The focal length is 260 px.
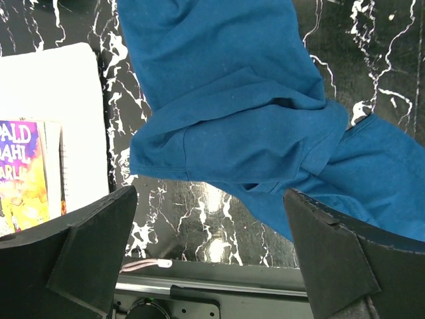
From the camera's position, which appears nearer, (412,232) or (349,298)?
(349,298)

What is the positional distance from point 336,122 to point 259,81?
3.48 inches

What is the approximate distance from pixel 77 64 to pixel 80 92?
0.121 ft

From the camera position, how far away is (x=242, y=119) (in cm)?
25.5

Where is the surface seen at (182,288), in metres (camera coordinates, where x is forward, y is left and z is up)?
(0.365, 0.044, -0.180)

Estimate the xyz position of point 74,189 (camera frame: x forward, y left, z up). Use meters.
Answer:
(0.374, 0.202, -0.040)

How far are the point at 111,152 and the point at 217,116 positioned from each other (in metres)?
0.177

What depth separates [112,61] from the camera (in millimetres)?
344

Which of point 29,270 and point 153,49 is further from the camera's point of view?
point 153,49

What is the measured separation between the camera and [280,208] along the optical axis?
0.293 m

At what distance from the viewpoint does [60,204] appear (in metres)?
0.371

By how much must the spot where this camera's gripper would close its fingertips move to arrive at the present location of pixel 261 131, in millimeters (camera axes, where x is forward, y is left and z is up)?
(103, -48, 49)

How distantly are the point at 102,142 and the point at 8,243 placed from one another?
0.311 m

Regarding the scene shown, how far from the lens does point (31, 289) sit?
6.6 cm

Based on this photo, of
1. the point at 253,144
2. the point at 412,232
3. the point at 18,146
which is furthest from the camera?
the point at 18,146

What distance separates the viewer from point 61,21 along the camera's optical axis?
0.354 metres

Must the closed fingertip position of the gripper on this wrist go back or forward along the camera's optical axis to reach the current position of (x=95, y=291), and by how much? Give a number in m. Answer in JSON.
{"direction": "back", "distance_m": 0.050}

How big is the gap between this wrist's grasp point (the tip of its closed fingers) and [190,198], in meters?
0.198

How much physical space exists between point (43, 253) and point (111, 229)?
0.150ft

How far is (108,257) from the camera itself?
4.39 inches

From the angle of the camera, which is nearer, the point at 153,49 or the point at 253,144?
the point at 253,144

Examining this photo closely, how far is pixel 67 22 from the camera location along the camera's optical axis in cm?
35.2

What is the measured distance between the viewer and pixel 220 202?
33.5cm

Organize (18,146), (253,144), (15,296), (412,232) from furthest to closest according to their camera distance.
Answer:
(18,146), (412,232), (253,144), (15,296)

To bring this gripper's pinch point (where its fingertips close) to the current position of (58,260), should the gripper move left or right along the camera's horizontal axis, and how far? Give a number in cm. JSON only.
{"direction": "left", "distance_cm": 4.4}

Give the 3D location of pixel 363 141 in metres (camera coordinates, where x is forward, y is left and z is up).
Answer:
(0.285, -0.166, 0.022)

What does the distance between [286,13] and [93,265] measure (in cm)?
28.5
